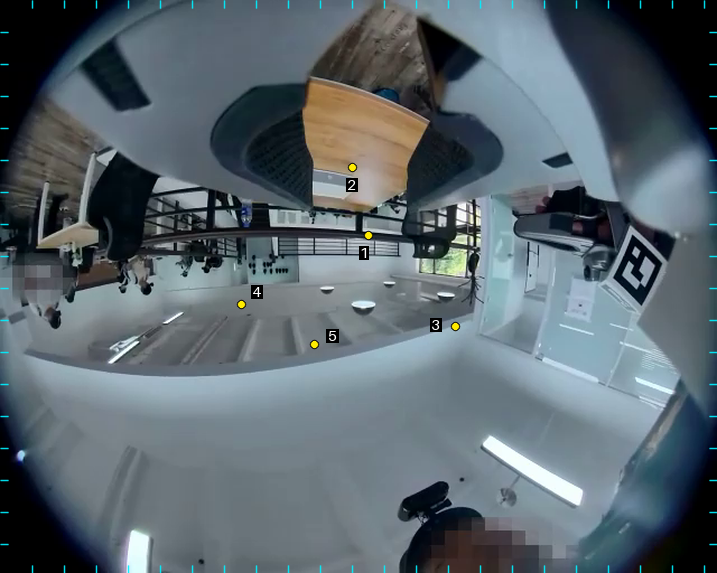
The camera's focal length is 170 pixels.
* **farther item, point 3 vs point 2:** Point 3
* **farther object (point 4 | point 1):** Point 4
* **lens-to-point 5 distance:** 16 feet
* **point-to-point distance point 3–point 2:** 9 feet
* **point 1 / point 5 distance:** 14 feet
